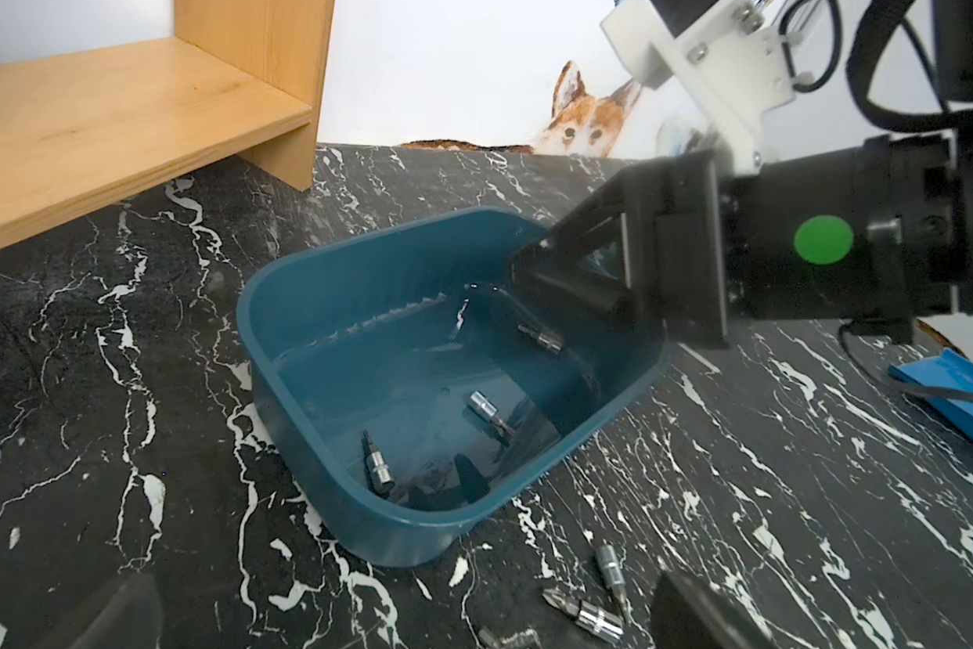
Q: moving the gripper 60 cm forward: do the fingertips end up short of the teal storage box at pixel <381, 322>?
A: No.
Q: which way do i move the gripper sideways to line up with the teal storage box at pixel <381, 322>?
A: Left.
